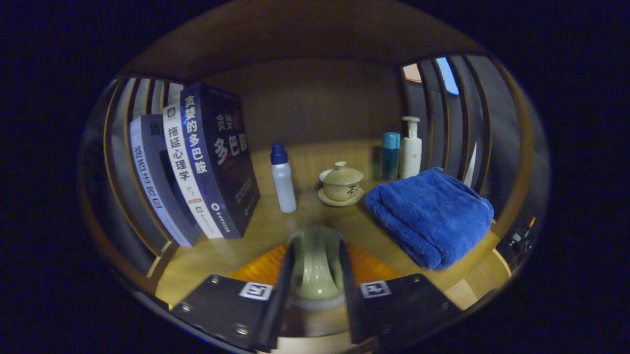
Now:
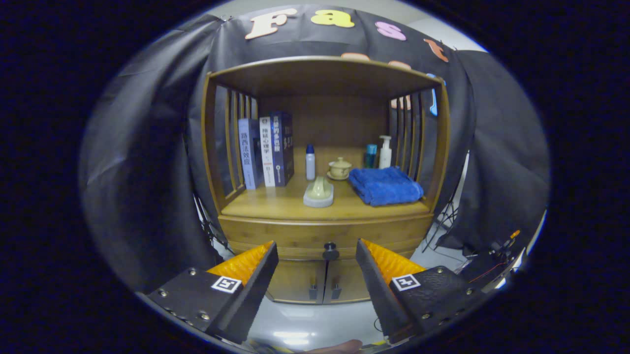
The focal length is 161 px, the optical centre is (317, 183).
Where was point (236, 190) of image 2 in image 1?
[160, 255]
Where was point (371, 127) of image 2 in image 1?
[381, 104]
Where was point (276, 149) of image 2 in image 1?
[201, 169]
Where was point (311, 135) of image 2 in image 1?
[279, 128]
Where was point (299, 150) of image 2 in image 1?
[262, 156]
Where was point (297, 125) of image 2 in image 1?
[252, 113]
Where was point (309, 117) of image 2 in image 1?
[272, 95]
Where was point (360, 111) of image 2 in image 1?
[359, 80]
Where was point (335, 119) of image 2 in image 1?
[319, 94]
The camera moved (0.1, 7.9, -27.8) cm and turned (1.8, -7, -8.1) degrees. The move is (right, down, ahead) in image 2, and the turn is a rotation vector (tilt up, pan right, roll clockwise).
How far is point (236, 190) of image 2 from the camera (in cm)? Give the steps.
In image 1: (160, 255)
Lens distortion: too large to triangulate
Depth ~ 42.3 cm
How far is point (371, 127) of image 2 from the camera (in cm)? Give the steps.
In image 1: (381, 104)
Lens distortion: too large to triangulate
Depth ~ 59.1 cm
